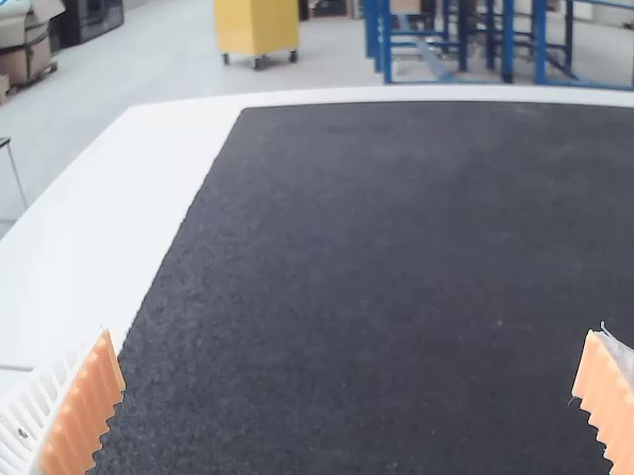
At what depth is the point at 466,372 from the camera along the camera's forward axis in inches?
14.82

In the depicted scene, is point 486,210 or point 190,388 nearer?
point 190,388

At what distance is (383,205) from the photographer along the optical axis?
0.603 meters

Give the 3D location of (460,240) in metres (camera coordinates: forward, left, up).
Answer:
(0.530, -0.132, -0.002)

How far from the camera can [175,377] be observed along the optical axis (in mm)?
391

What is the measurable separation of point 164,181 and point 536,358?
0.493 metres

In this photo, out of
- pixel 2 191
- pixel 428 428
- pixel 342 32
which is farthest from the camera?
pixel 342 32

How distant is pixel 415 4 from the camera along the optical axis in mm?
4686

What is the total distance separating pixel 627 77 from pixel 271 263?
4.027 metres

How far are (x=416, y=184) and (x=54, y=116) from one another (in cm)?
388.5

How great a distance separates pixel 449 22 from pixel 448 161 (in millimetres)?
4124

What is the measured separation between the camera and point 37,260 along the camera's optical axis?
1.819 ft

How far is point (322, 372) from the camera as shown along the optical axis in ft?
1.275

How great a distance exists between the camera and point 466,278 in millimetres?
474

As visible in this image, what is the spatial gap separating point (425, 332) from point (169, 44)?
602.1 centimetres

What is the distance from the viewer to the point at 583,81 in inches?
128.32

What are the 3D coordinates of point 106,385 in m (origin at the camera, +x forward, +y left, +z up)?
(0.116, 0.046, -0.031)

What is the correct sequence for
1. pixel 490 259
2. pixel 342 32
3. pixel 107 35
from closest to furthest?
pixel 490 259, pixel 342 32, pixel 107 35

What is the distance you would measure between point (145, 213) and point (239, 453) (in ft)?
1.208

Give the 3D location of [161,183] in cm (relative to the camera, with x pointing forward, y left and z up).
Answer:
(69.8, 19.2, 6.6)

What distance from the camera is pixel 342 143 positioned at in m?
0.772

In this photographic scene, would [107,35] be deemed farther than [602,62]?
Yes

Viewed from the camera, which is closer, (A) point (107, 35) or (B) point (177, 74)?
(B) point (177, 74)
